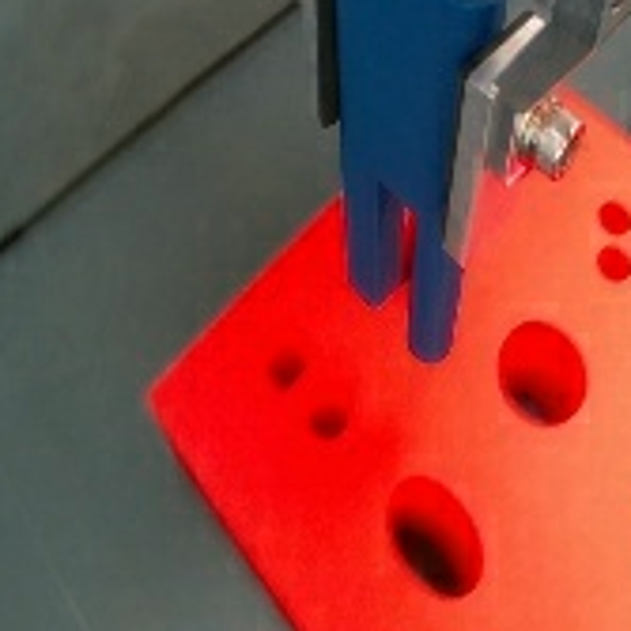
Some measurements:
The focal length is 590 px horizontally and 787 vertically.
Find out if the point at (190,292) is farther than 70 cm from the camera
no
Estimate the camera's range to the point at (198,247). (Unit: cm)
about 33.0 cm
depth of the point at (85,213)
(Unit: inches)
about 13.5 in
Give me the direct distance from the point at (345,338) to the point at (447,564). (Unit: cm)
about 7.9 cm
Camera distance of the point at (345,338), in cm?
about 24.6 cm
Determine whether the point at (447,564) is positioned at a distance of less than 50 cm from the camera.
yes
